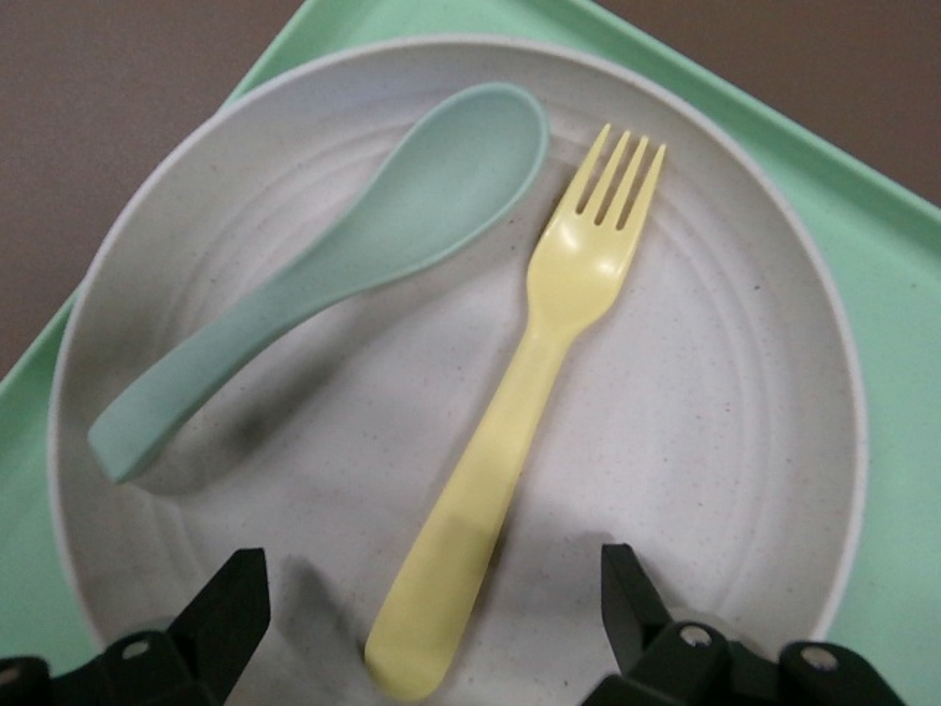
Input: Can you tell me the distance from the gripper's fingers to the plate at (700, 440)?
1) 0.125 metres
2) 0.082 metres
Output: 2)
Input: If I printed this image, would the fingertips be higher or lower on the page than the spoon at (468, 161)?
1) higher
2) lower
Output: 2)
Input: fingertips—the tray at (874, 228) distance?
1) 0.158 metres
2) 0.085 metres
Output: 1)
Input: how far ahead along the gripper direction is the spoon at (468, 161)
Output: 0.009 metres
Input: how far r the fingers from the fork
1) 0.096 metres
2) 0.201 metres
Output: 1)
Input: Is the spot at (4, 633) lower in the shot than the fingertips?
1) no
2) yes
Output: 2)
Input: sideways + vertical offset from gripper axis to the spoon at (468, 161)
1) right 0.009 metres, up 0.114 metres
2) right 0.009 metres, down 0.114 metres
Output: 1)
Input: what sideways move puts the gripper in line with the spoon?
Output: right 0.009 metres
